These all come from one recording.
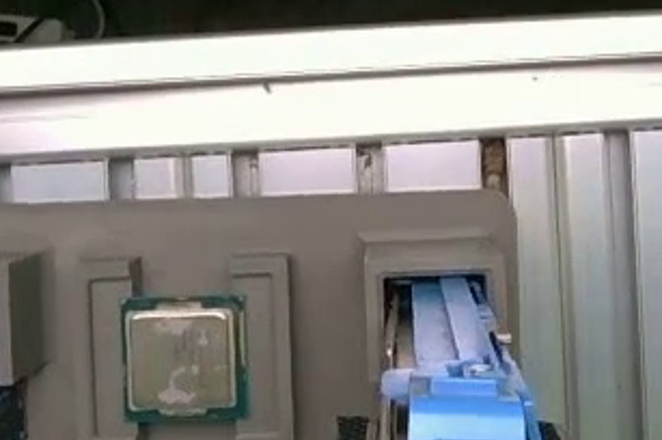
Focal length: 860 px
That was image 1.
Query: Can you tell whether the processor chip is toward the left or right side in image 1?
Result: left
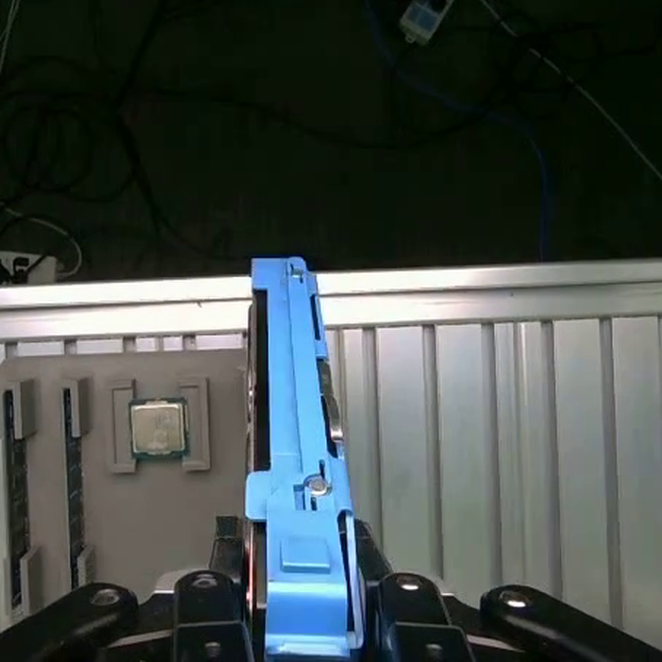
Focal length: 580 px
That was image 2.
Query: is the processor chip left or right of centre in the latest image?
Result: left
